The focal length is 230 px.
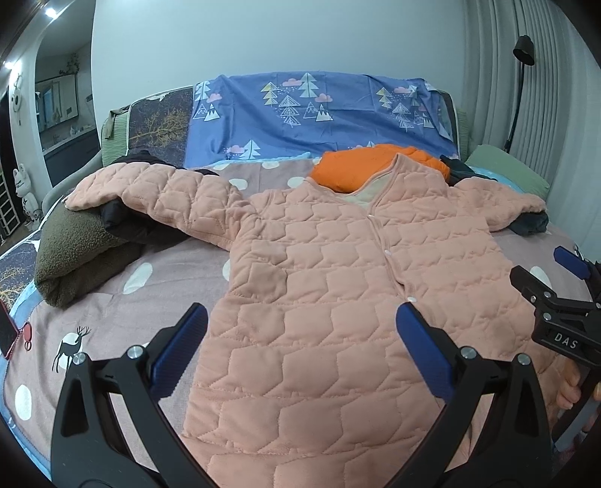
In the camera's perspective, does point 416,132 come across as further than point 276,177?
Yes

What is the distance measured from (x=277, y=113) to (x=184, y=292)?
100.8 cm

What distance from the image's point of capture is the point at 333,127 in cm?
103.4

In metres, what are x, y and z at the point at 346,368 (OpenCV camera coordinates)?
(0.041, 0.119, 0.185)

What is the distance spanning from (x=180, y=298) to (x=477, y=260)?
437 mm

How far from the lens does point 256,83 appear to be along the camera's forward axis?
97.4 cm

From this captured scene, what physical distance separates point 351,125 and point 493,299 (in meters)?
1.04

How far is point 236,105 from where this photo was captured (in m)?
0.99

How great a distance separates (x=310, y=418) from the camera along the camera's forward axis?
0.15 metres

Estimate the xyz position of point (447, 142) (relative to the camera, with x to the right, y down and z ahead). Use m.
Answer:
(0.836, -0.553, 1.052)

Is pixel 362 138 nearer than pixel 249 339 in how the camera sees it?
No

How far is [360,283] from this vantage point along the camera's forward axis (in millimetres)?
273

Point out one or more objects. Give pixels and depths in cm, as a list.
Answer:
- large pink quilted jacket [338,270]: 29.4 cm
- orange garment [360,165]: 52.7 cm

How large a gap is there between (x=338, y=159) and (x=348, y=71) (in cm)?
84.7

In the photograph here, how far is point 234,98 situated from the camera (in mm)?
981

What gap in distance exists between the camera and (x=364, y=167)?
1.675ft

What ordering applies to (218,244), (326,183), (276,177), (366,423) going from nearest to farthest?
(366,423), (218,244), (326,183), (276,177)

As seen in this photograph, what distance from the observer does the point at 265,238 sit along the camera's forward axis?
1.096 feet
